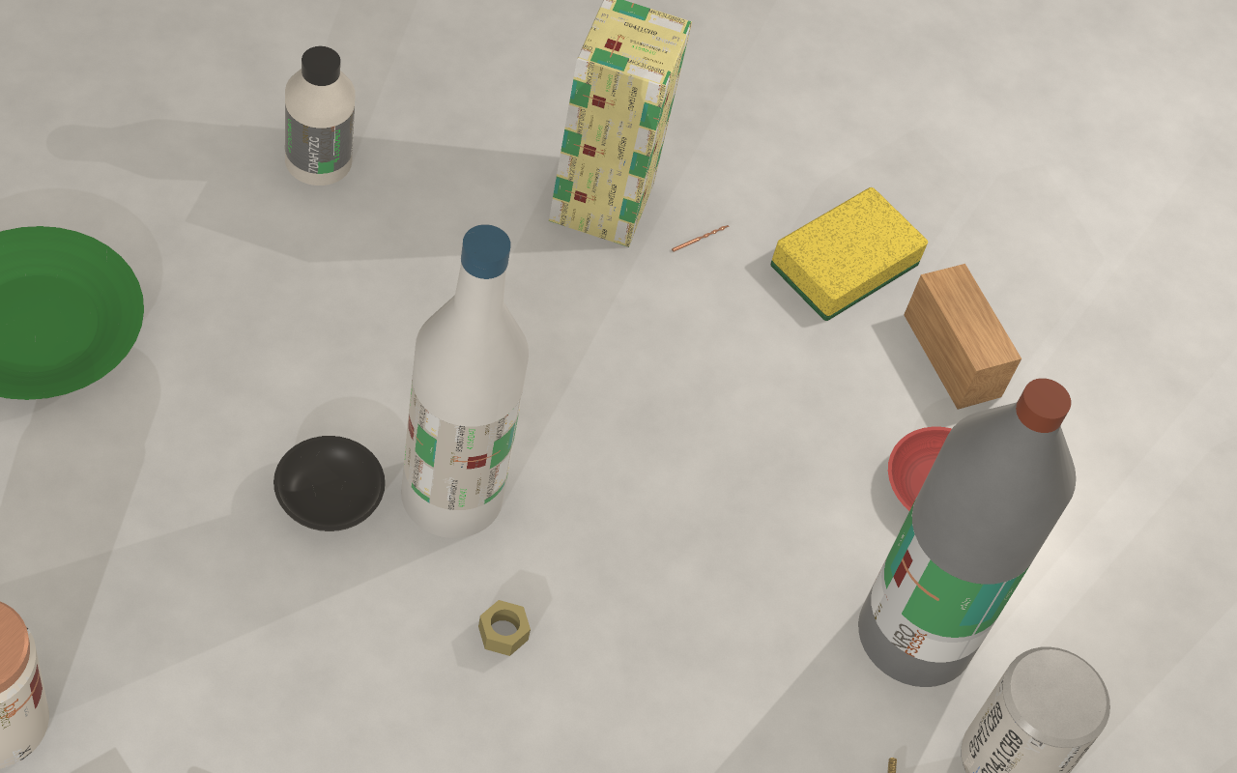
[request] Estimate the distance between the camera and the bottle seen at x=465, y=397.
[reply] Around 4.4 ft.
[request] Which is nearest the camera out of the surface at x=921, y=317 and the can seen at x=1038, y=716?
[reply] The can seen at x=1038, y=716 is closer.
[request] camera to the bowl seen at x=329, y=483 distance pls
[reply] 4.9 ft.
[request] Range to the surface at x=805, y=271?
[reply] The surface at x=805, y=271 sits about 5.4 ft away.
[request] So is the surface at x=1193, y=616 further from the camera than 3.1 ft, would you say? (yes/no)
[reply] yes
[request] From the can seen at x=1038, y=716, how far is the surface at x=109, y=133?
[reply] Best guess: 2.9 ft.
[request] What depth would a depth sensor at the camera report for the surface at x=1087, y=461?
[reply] Its depth is about 5.3 ft.
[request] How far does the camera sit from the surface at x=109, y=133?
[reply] 5.4 ft.
